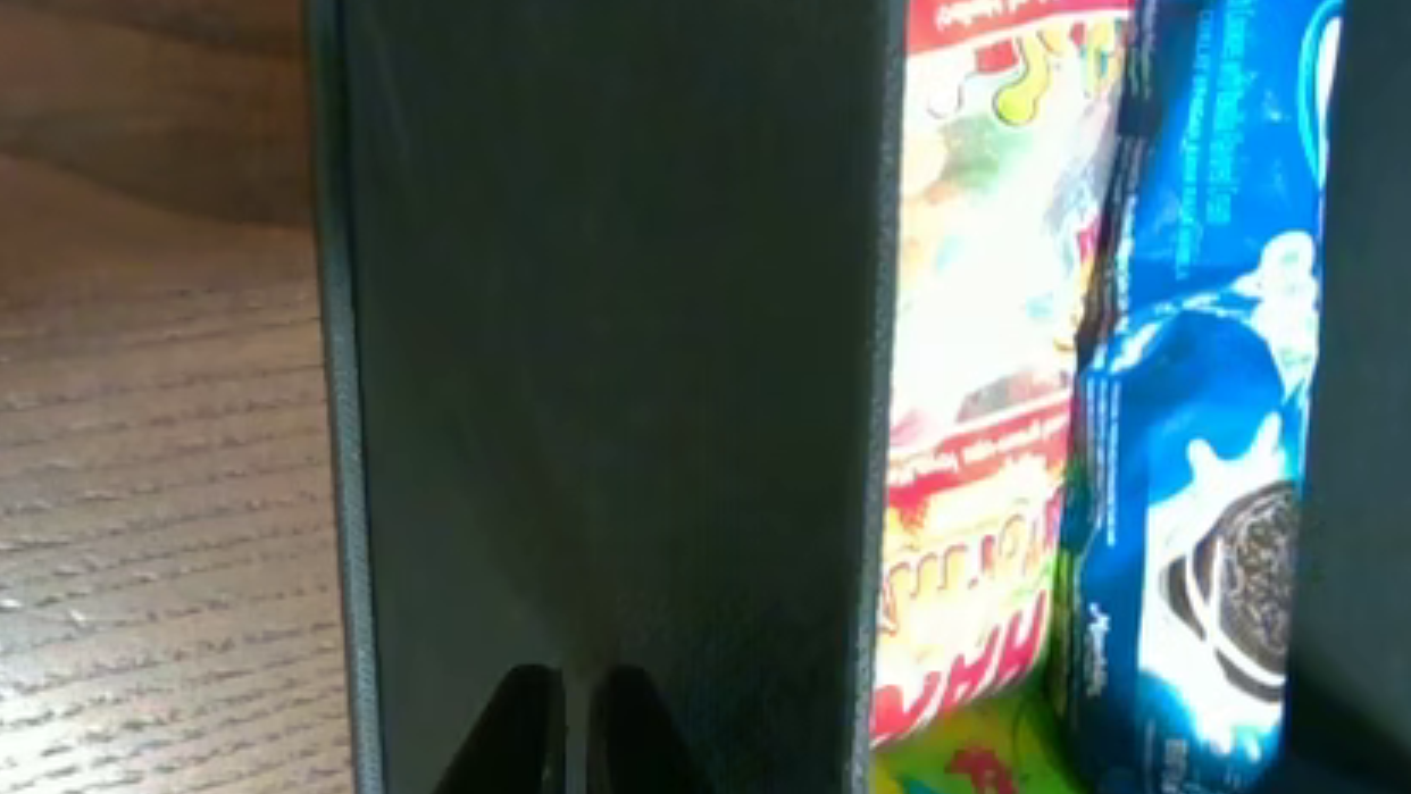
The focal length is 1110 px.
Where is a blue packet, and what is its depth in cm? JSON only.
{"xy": [1201, 325], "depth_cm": 18.9}
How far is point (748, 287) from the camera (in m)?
0.075
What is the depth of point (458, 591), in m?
0.119
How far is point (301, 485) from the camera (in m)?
0.136
